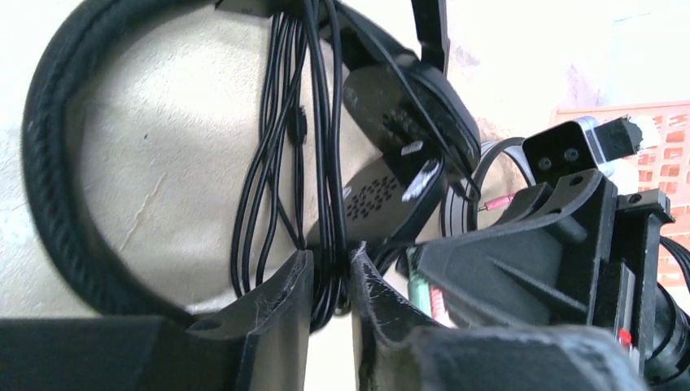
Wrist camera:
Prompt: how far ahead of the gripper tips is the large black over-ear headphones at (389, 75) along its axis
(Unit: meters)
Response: approx. 0.079 m

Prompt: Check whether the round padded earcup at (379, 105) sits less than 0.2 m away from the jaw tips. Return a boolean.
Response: true

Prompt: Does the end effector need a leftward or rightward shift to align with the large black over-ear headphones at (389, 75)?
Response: right

